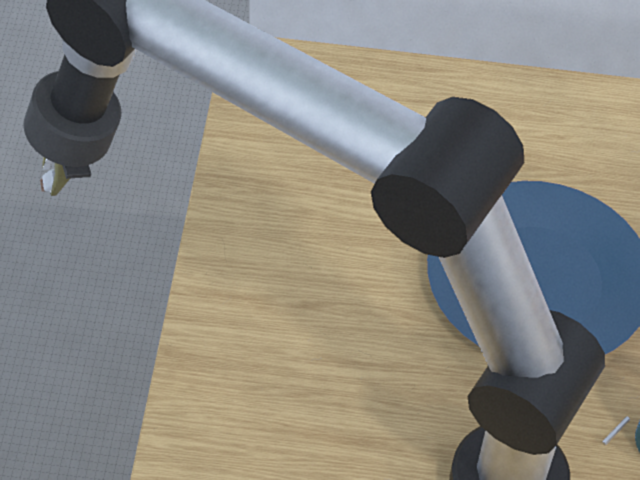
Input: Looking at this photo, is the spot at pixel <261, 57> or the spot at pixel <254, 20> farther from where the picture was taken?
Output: The spot at pixel <254, 20>.
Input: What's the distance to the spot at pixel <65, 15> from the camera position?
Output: ~1.33m.
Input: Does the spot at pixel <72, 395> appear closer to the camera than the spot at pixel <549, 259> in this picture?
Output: No.
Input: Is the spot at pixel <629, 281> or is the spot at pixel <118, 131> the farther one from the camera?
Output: The spot at pixel <118, 131>.
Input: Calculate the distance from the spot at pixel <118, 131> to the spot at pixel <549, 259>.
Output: ~1.19m.
